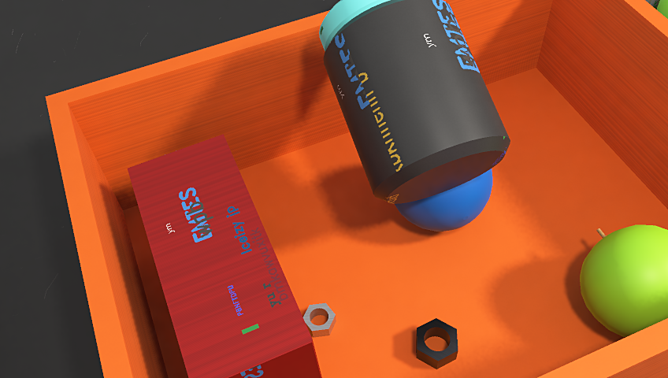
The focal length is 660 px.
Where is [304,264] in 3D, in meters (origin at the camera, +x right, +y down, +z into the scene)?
(-0.021, 0.054, 0.478)

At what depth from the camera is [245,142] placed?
51.5 cm

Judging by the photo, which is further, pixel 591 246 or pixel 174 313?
pixel 591 246

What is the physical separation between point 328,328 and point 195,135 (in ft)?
0.568

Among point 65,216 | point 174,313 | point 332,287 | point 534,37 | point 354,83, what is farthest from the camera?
point 534,37

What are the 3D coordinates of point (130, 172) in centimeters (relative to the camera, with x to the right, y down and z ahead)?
(-12.8, -1.0, 41.5)

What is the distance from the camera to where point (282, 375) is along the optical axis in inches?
13.87

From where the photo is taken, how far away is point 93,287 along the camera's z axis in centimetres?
33.9

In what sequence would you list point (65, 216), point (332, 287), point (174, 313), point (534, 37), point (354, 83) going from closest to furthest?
point (174, 313) < point (354, 83) < point (332, 287) < point (65, 216) < point (534, 37)

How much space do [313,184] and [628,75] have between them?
0.811ft

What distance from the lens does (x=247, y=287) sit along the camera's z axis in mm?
358

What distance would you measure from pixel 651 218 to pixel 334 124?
0.251m

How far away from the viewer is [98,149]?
462mm

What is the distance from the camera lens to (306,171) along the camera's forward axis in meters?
0.531

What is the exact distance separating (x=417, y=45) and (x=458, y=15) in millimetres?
156

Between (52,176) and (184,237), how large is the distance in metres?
0.223

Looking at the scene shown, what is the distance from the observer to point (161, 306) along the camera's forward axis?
0.462 meters

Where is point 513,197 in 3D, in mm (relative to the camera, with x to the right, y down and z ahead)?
(137, 6, 505)

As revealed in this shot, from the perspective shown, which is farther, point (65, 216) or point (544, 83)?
point (544, 83)

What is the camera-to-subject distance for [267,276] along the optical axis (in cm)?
36.2

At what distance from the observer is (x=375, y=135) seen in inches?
14.61

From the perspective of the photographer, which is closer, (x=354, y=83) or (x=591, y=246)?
(x=354, y=83)

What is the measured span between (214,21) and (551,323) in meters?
0.429
